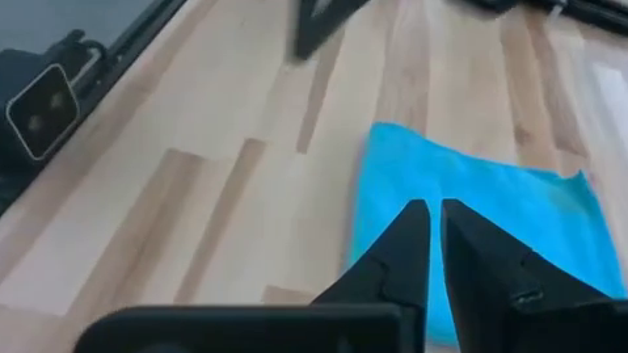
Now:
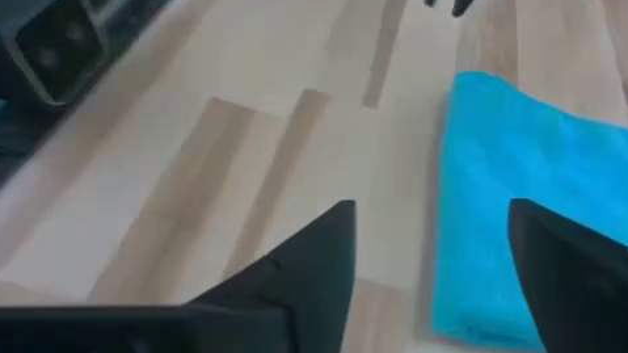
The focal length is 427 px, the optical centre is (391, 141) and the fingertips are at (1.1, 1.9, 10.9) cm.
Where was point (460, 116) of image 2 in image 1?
[373, 158]
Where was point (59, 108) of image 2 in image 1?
[40, 162]
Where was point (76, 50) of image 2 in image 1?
[58, 117]
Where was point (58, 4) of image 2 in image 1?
[43, 80]
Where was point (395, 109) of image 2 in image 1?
[321, 154]
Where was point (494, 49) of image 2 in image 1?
[409, 101]
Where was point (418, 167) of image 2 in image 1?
[338, 202]
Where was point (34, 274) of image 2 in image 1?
[22, 296]
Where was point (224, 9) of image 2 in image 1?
[179, 71]
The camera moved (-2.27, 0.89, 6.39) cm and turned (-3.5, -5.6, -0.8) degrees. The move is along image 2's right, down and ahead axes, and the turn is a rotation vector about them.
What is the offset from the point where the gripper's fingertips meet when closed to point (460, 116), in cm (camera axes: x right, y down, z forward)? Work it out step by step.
Match in image 1: (373, 158)
Lens distortion: small
With the camera's turn undone = (373, 158) rotated by (3.5, 5.6, 0.8) degrees = (415, 132)
Shift in x = 415 - 460 = -45 px
Pixels from centre = 415 - 391 = 24 px
Depth = (focal length · move right - pixels from centre · move ahead) / shift = (427 · (-2.27) - 24 · 6.39) / (-45) = (-969.29 - 153.36) / (-45) = -1122.65 / (-45) = 24.9 cm
Right of the camera = (x - centre x) · depth / focal length = (460 - 391) · 24.9 / 427 = 4.0 cm
Down from the camera = (y - centre y) · depth / focal length = (116 - 141) · 24.9 / 427 = -1.5 cm
From the fingertips = (right, down, depth) - fingertips = (4.0, -1.5, 24.9) - (1.1, 1.9, 10.9) = (2.9, -3.4, 14.0) cm
Would closing now pinch that exact spot? no
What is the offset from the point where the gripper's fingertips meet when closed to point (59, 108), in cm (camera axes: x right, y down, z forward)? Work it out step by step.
Match in image 1: (40, 162)
Lens distortion: small
With the camera's turn undone = (40, 162) rotated by (3.5, 5.6, 0.8) degrees = (105, 131)
Shift in x = 105 - 59 = 46 px
Pixels from centre = 105 - 391 = -286 px
Depth = (focal length · move right - pixels from centre · move ahead) / shift = (427 · (-2.27) - (-286) · 6.39) / 46 = (-969.29 - (-1827.54)) / 46 = 858.25 / 46 = 18.7 cm
Right of the camera ≈ -14.7 cm
Down from the camera ≈ -1.5 cm
From the fingertips = (right, down, depth) - fingertips = (-14.7, -1.5, 18.7) - (1.1, 1.9, 10.9) = (-15.8, -3.4, 7.8) cm
Would closing now pinch that exact spot? no
